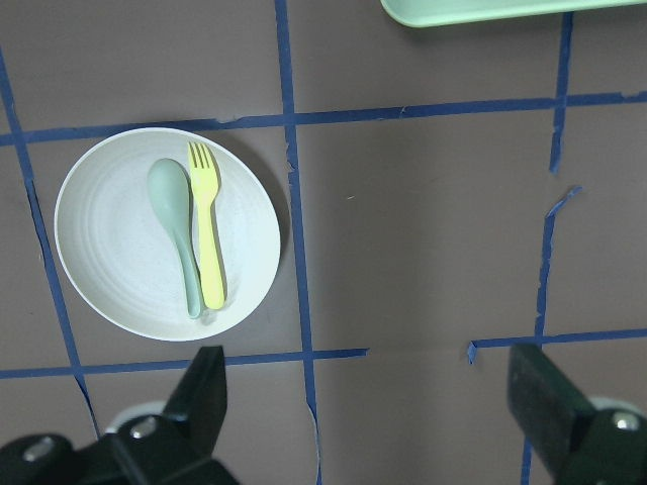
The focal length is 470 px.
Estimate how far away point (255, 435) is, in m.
0.52
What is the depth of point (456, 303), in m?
0.47
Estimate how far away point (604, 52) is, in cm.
40.5
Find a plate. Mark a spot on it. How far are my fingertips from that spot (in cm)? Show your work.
Where the fingertips would meet: at (365, 355), depth ≈ 15.9 cm
Plate: at (119, 260), depth ≈ 45.0 cm
Forward = object depth - fingertip depth = 45.0 - 15.9 = 29.1 cm
Right of the fingertips ≈ -21.3 cm
Down from the fingertips ≈ -2.0 cm
Straight-line distance = √(forward² + right² + down²) = √(29.1² + (-21.3)² + (-2.0)²) = 36.1 cm
